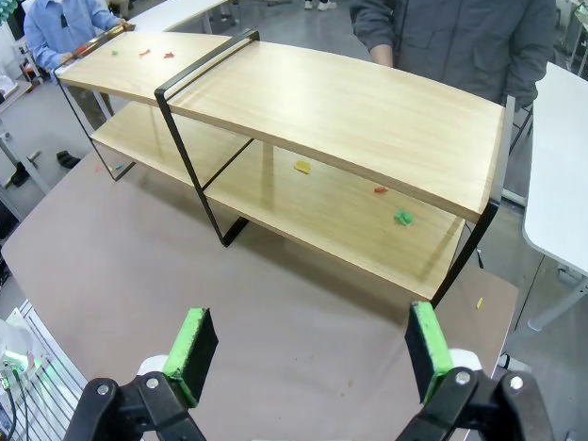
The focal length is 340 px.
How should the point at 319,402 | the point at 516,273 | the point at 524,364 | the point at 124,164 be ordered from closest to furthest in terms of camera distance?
the point at 319,402 < the point at 124,164 < the point at 524,364 < the point at 516,273

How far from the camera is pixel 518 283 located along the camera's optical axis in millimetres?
1248

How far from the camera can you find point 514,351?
109.6 centimetres

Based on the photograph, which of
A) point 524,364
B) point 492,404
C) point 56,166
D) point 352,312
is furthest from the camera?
point 56,166

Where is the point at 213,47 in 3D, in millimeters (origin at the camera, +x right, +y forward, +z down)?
(-135, 509, -289)

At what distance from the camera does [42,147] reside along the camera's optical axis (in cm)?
255.4

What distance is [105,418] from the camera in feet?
0.244

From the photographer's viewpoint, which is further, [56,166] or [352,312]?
[56,166]

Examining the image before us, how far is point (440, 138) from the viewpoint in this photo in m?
0.332

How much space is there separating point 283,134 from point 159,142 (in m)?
0.412

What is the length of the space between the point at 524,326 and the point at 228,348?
98.7 centimetres

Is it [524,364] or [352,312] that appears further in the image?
[524,364]

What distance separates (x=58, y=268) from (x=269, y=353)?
0.558m

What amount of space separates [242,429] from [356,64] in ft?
1.892

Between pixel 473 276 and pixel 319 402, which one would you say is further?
pixel 473 276

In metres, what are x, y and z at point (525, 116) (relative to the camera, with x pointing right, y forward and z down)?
(1.643, 1.954, -0.752)

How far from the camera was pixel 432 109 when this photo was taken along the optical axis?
0.364 metres

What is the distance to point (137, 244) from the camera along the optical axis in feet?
2.310

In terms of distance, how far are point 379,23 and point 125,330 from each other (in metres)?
0.821

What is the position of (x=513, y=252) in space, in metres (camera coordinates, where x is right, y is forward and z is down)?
(1.011, 1.343, 0.141)

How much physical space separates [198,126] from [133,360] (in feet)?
1.583

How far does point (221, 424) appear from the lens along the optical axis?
473 mm

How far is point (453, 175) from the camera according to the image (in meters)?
0.299
